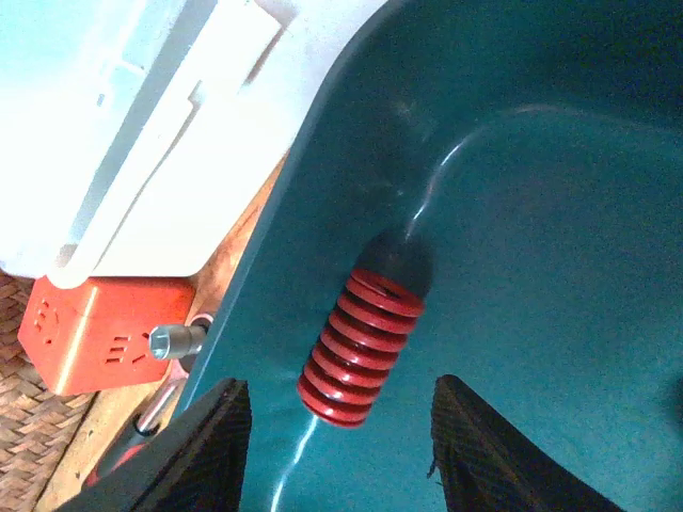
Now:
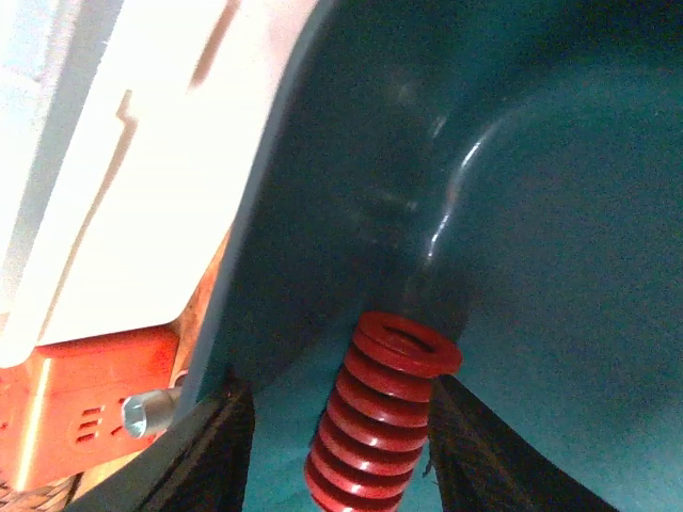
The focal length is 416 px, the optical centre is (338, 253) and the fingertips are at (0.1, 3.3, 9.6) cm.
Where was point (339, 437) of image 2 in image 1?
[327, 355]
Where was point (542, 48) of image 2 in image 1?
[521, 82]
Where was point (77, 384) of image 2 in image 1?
[113, 313]
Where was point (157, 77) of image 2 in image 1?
[221, 74]
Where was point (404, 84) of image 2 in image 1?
[403, 101]
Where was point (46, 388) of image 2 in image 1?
[90, 312]
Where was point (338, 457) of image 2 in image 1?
[326, 370]
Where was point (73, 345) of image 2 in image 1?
[115, 280]
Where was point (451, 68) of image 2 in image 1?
[440, 93]
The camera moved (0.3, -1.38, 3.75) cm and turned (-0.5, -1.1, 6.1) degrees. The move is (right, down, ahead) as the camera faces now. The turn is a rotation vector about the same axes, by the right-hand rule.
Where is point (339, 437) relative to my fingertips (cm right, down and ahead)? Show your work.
Same point in image 1: (327, 355)
Lens distortion: small
Corrected for the turn = (327, 355) rotated by (0.5, 1.1, -6.1) degrees = (346, 351)
Disparity in y = 351 - 437 = -86 px
Pixels from centre = 351 - 253 = 98 px
Depth = (focal length * move down - pixels from centre * move ahead) / disparity = (416 * (-1.38) - 98 * 3.75) / (-86) = (-574.08 - 367.5) / (-86) = -941.58 / (-86) = 10.9 cm
Right of the camera = (x - centre x) * depth / focal length = (339 - 338) * 10.9 / 416 = 0.0 cm
Down from the camera = (y - centre y) * depth / focal length = (437 - 253) * 10.9 / 416 = 4.8 cm
From the fingertips = (right, down, depth) - fingertips = (0.0, 4.8, 10.9) - (0.1, 3.3, 9.6) = (-0.1, 1.5, 1.3) cm
Between the fingers? no
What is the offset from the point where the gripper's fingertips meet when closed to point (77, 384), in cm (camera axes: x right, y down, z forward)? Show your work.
Same point in image 1: (113, 313)
Lens distortion: small
Corrected for the turn = (113, 313) rotated by (0.5, 1.1, -6.1) degrees = (131, 332)
Disparity in x = 131 - 77 = 54 px
Pixels from centre = 131 - 338 = -207 px
Depth = (focal length * move right - pixels from centre * move ahead) / disparity = (416 * 0.3 - (-207) * 3.75) / 54 = (124.8 - (-776.25)) / 54 = 901.05 / 54 = 16.7 cm
Right of the camera = (x - centre x) * depth / focal length = (77 - 338) * 16.7 / 416 = -10.5 cm
Down from the camera = (y - centre y) * depth / focal length = (384 - 253) * 16.7 / 416 = 5.3 cm
From the fingertips = (right, down, depth) - fingertips = (-10.5, 5.3, 16.7) - (0.1, 3.3, 9.6) = (-10.6, 2.0, 7.1) cm
Between the fingers? no
